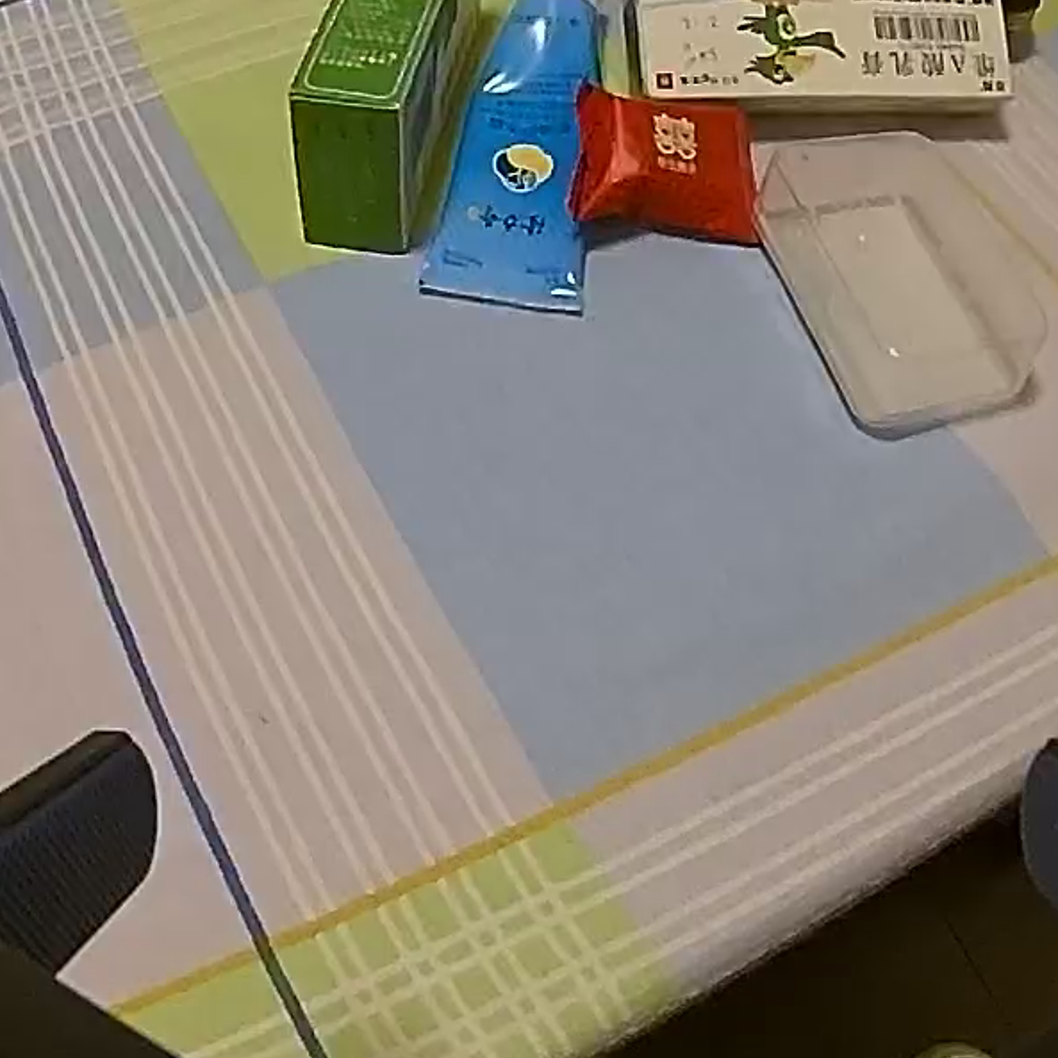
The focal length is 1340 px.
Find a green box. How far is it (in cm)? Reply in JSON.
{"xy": [380, 68], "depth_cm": 34.3}
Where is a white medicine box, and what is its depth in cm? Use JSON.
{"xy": [830, 49], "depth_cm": 40.8}
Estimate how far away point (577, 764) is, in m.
0.295
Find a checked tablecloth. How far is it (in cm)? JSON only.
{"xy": [86, 363], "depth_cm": 34.7}
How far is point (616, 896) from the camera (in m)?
0.278
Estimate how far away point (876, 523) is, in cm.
34.0
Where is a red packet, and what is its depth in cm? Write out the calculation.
Pixel: (661, 165)
Edges: (580, 156), (756, 178)
Span in pixels = sqrt((756 - 580)**2 + (178 - 156)**2) = 177 px
Physical span ~ 5.3 cm
Distance = focal length * physical span / span in pixels = 1340 * 5.3 / 177 = 40.1 cm
